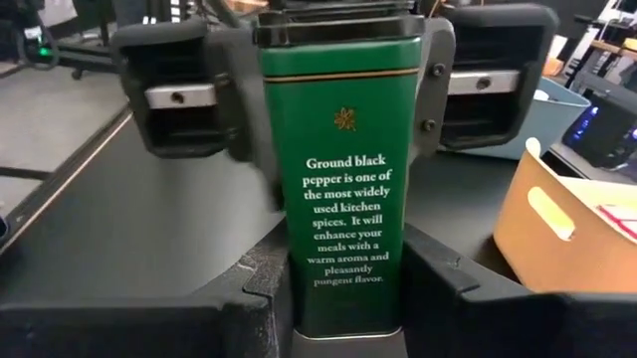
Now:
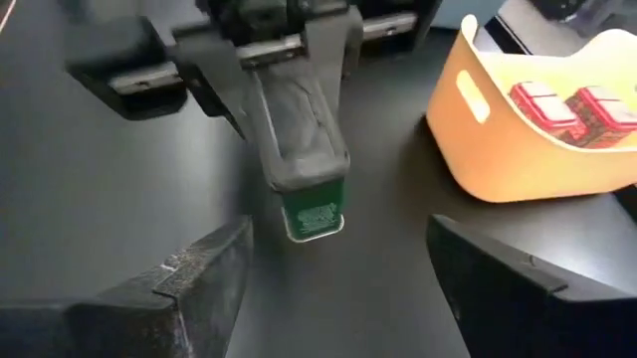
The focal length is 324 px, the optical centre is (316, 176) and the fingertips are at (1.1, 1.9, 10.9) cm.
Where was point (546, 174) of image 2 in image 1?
out of view
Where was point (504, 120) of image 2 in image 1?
[595, 237]
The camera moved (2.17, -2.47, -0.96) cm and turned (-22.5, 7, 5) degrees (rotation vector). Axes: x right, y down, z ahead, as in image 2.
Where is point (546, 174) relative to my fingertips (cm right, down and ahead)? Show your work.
In image 1: out of view, so can't triangulate
Estimated depth ≈ 28.8 cm
Right of the camera ≈ 20.8 cm
Down from the camera ≈ -0.2 cm
Offset = (right, down, depth) - fingertips = (20.8, -0.2, 28.8) - (1.1, 1.9, 10.9) = (19.7, -2.1, 17.9) cm
Would the fingertips close on that exact spot? no
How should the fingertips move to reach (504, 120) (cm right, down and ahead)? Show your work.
In image 1: (595, 237)
Lens distortion: small
Corrected for the turn = (595, 237) rotated by (22.5, -7, -5) degrees = (535, 87)
Shift in y = 87 - 120 = -33 px
Pixels from centre = 87 - 176 = -89 px
Depth = (focal length * move down - pixels from centre * move ahead) / shift = (324 * (-2.47) - (-89) * (-0.96)) / (-33) = (-800.28 - 85.44) / (-33) = -885.72 / (-33) = 26.8 cm
Right of the camera ≈ 15.8 cm
Down from the camera ≈ -4.7 cm
Offset = (right, down, depth) - fingertips = (15.8, -4.7, 26.8) - (1.1, 1.9, 10.9) = (14.7, -6.6, 15.9) cm
Would the fingertips close on that exact spot? no
